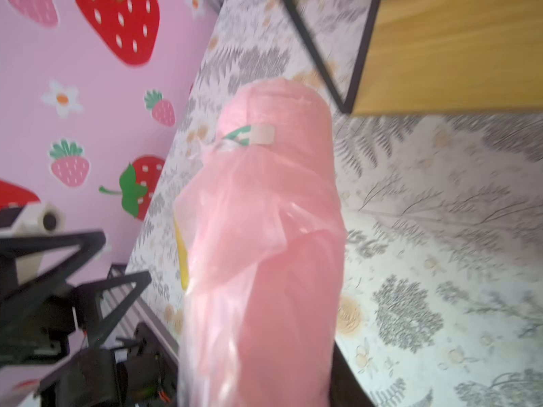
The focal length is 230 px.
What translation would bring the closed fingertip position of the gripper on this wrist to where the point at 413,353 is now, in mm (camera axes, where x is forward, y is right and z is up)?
(121, 133, -81)

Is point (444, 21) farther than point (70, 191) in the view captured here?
No

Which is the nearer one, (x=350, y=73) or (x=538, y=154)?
(x=538, y=154)

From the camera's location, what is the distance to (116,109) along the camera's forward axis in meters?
0.521

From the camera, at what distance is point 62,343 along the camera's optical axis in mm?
206

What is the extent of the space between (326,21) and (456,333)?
1.408 ft

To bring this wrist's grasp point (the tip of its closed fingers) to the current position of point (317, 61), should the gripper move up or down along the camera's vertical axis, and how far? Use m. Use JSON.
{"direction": "up", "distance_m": 0.178}

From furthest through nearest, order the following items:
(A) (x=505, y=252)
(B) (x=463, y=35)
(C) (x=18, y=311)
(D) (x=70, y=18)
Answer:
(D) (x=70, y=18)
(B) (x=463, y=35)
(A) (x=505, y=252)
(C) (x=18, y=311)

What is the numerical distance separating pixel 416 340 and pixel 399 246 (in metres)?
0.081

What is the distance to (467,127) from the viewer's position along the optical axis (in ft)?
0.763

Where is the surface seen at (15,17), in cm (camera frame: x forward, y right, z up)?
(38.1, -44.2, 29.9)

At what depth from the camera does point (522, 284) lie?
18.8 centimetres

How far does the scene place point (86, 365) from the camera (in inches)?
11.78

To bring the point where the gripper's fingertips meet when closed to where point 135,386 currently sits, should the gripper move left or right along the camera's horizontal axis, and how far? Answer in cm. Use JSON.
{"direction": "left", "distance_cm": 20.3}

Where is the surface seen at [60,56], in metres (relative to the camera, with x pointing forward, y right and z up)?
(0.431, -0.411, 0.266)

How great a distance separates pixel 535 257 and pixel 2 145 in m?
0.746

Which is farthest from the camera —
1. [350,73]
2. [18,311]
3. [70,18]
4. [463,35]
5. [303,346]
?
[70,18]

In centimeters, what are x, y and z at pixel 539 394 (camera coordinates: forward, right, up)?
(17.2, 19.6, -13.0)

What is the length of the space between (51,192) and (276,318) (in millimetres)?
614

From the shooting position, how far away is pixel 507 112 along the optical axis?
217 mm

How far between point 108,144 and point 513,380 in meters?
0.711

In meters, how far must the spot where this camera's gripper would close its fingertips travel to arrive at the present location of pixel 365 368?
0.200

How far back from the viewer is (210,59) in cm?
55.8

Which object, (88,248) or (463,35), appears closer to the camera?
(88,248)

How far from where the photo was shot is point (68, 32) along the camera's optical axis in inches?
16.99

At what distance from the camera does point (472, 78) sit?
0.231 meters

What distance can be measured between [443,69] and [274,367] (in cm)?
31.6
